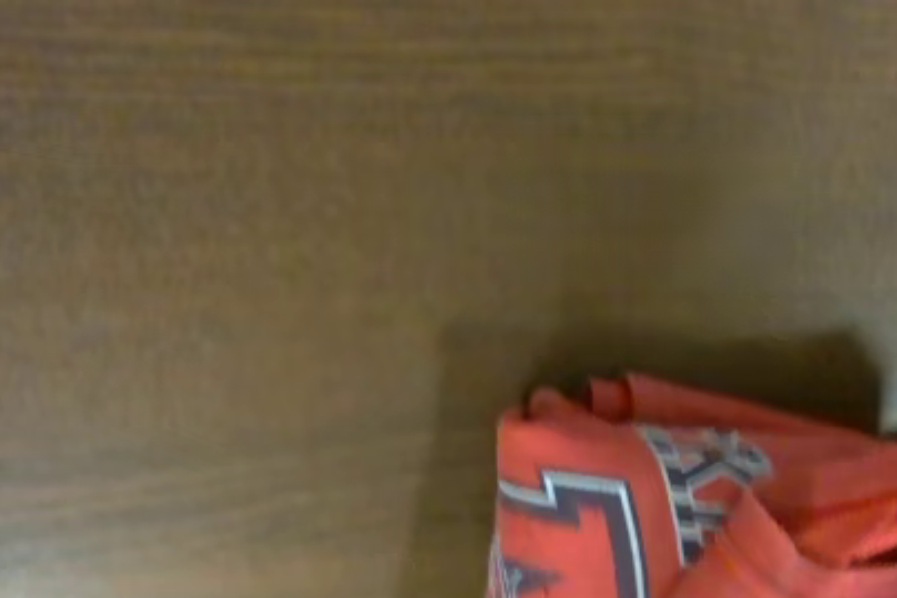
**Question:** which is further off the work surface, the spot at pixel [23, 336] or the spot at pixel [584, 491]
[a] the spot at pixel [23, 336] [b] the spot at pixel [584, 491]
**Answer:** b

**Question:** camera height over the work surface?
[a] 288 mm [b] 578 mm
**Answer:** a

